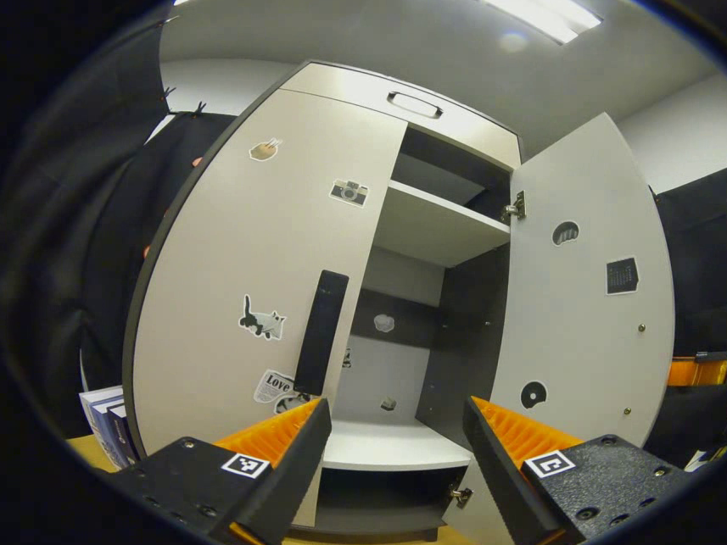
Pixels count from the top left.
**Question:** How far away does the cabinet at pixel (443, 332) sit from the point where this was shot, in millimeters?
**Answer:** 612

**Question:** What's the as-the-crow-flies distance from pixel (362, 311) to the cabinet at pixel (443, 332), in millimeters?
**Answer:** 201

**Question:** Is pixel (362, 311) nearer than 400 mm to the camera or not? Write 1 for yes and 0 for no.
**Answer:** 0

**Question:** Estimate the camera's range to pixel (215, 258). Measure in millimeters.
**Answer:** 284

**Question:** the depth at pixel (425, 92), in millimeters?
**Answer:** 465

**Question:** For my depth test, please say which of pixel (199, 209) and pixel (585, 330) is the farther object.
**Answer:** pixel (199, 209)

**Question:** At what distance from the camera does pixel (299, 397) appear, in millimeters?
**Answer:** 272

